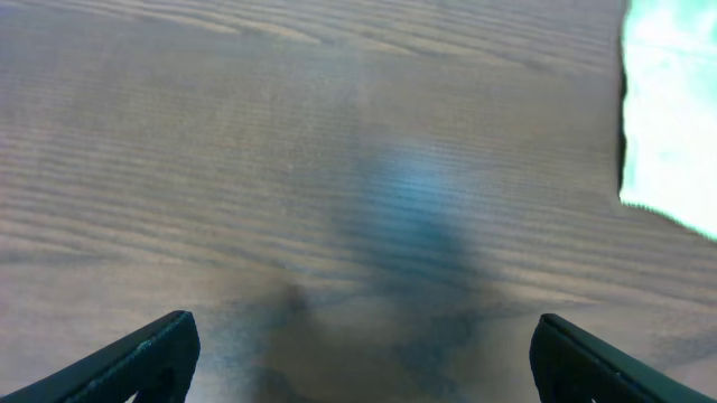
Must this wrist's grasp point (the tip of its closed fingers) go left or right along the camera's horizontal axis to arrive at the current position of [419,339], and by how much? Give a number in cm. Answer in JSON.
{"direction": "right", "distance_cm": 2.9}

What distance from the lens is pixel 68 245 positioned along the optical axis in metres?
0.184

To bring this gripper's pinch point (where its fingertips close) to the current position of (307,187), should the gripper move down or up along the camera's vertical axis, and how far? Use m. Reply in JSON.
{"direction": "up", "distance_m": 0.042}

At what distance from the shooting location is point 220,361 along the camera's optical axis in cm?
16.5

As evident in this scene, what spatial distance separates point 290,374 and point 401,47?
0.772ft

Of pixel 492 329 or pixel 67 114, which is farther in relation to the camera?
pixel 67 114

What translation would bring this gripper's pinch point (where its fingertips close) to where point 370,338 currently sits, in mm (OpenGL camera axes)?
(5, -32, -79)

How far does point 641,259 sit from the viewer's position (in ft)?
0.678

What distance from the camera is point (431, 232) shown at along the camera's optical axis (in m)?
0.204

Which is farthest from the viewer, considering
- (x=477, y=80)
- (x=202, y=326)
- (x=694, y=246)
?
(x=477, y=80)

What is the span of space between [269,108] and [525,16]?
237 mm

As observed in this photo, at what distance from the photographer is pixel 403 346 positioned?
17.4 cm

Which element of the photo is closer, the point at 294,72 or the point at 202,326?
the point at 202,326

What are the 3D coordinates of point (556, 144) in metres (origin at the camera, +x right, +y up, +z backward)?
(0.131, 0.038, -0.243)

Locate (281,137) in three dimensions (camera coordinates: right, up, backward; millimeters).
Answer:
(-50, 40, -227)

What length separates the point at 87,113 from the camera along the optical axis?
224 mm

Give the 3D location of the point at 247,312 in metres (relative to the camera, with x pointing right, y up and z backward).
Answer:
(-0.055, -0.054, -0.176)

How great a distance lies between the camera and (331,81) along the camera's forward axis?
25.4 cm

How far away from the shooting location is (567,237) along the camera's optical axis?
210 mm

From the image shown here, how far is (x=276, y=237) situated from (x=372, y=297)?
0.197ft

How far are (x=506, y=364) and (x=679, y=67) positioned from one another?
29.3cm

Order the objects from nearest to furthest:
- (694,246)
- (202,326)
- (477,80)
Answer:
1. (202,326)
2. (694,246)
3. (477,80)

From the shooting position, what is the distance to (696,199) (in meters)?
0.230

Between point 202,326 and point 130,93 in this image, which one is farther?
point 130,93

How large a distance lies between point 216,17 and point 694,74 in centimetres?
38.3

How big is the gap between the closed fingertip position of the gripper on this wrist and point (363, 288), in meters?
0.091

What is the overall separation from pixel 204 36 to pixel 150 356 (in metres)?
0.255
